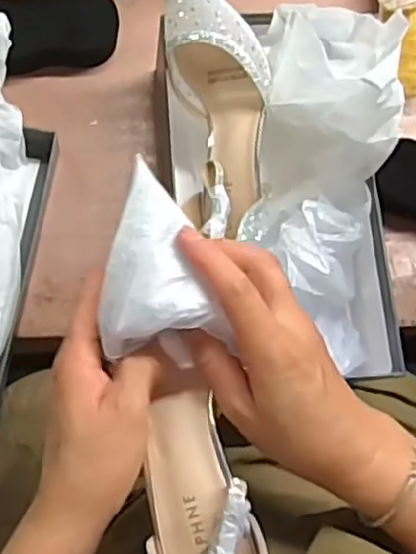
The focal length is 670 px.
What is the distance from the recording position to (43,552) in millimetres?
359

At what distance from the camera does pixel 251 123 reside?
20.62 inches

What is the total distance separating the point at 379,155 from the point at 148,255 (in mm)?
239

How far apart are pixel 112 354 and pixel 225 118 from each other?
0.24m

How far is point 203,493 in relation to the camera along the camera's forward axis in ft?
1.25

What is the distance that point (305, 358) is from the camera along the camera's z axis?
1.187 ft

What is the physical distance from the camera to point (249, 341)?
1.174 feet

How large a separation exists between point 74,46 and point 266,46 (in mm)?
176

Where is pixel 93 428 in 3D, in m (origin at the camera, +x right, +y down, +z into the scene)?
(-0.061, 0.078, 0.359)

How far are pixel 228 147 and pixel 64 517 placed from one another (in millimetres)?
299

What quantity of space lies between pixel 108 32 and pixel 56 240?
197 mm

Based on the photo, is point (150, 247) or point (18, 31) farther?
point (18, 31)

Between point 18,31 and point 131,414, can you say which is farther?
point 18,31

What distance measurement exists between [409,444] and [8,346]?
311mm

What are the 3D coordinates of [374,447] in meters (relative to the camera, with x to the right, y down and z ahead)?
(0.087, 0.089, 0.383)

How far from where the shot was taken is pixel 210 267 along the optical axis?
0.36 metres

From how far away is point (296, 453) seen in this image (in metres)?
0.36

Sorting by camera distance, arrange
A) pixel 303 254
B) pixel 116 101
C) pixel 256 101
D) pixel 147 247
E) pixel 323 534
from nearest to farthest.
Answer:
1. pixel 147 247
2. pixel 323 534
3. pixel 303 254
4. pixel 256 101
5. pixel 116 101

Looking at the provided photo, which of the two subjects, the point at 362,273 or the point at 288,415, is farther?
the point at 362,273

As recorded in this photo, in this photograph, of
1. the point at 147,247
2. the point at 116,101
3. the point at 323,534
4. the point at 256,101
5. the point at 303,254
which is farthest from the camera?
the point at 116,101

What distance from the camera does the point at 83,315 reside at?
14.78 inches

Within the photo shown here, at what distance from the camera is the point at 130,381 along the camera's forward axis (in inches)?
14.45

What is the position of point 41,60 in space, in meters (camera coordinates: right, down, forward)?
(-0.150, -0.194, 0.577)
